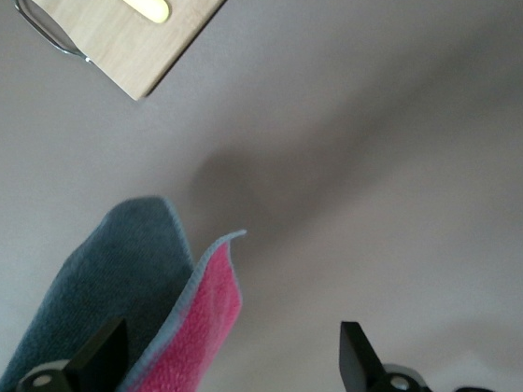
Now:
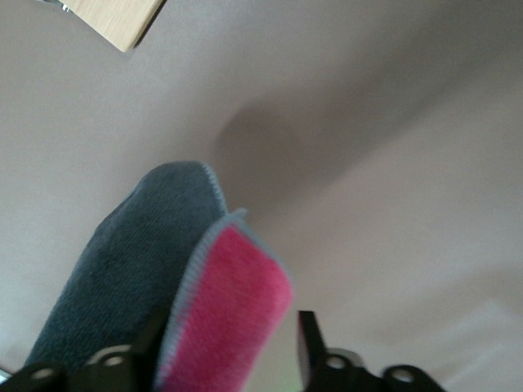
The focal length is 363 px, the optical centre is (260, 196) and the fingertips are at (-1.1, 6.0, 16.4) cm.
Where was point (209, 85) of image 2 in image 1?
[210, 134]
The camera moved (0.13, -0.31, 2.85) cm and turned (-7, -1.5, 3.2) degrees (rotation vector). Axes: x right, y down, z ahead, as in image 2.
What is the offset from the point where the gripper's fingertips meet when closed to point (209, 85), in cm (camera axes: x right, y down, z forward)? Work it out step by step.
Same point in image 1: (210, 134)
Lens distortion: small
With the camera's turn undone = (210, 134) rotated by (7, 1.5, -3.2) degrees = (214, 90)
Parallax in x = 214 - 209 = 5 px, too small to triangulate
Estimated depth ≈ 36.6 cm
Right of the camera = (x - centre x) * depth / focal length = (209 - 260) * 36.6 / 363 = -5.1 cm
Down from the camera = (y - centre y) * depth / focal length = (85 - 196) * 36.6 / 363 = -11.2 cm
From the fingertips = (right, down, depth) - fingertips = (-5.1, -11.2, 36.6) - (-1.1, 6.0, 16.4) = (-4.0, -17.2, 20.2) cm
Would closing now pinch that exact spot? no
